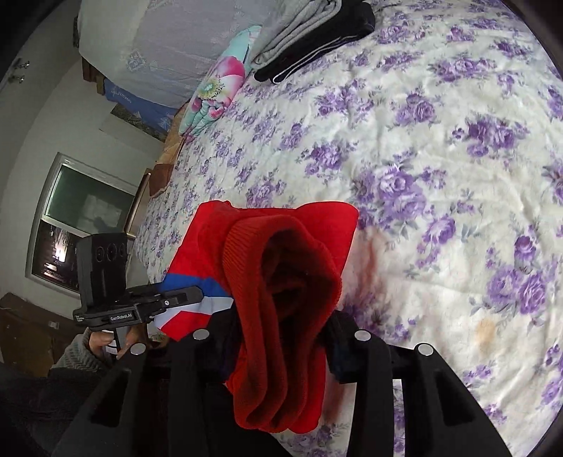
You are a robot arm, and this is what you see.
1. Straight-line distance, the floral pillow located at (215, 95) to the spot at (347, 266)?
62 cm
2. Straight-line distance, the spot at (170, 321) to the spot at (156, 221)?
67 cm
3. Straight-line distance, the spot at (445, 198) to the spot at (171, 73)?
132 cm
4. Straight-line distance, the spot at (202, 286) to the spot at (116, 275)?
13 cm
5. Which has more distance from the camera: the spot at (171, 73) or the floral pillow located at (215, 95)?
the spot at (171, 73)
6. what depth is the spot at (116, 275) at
21 cm
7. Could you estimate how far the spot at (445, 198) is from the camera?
11 cm
